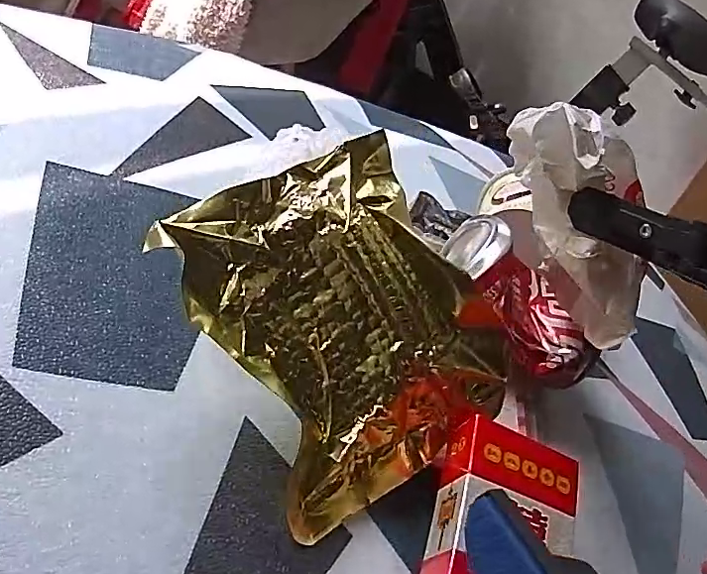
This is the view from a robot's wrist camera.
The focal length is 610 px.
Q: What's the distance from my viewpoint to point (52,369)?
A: About 20.5cm
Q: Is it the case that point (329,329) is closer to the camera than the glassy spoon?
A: Not in the image
